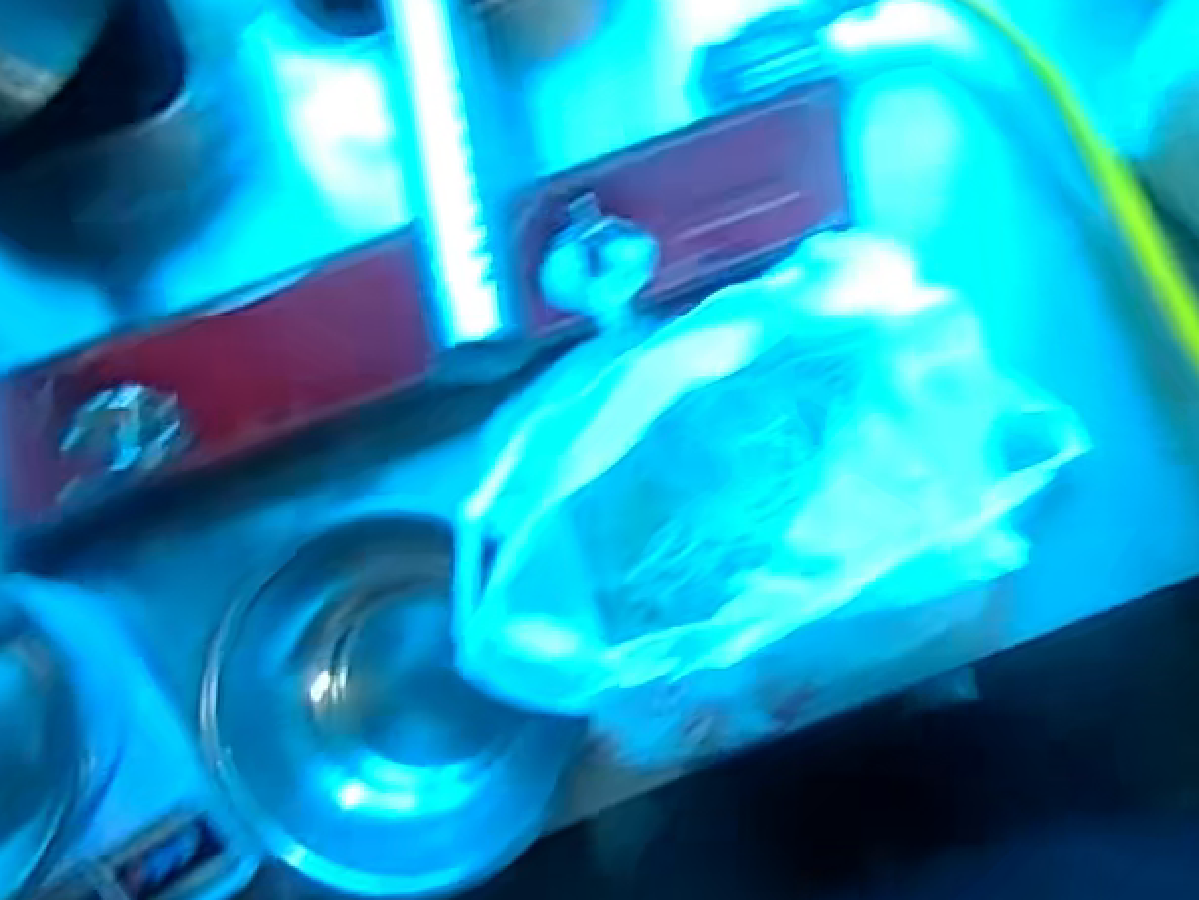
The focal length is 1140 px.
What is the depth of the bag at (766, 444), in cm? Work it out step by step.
Opposite edges: (462, 671), (1030, 387)
Actual size: about 30.1 cm
Apparent size = sqrt((1030 - 462)^2 + (671 - 387)^2) = 635 px
Depth = focal length * actual size / apparent size = 1140 * 30.1 / 635 = 54.0 cm
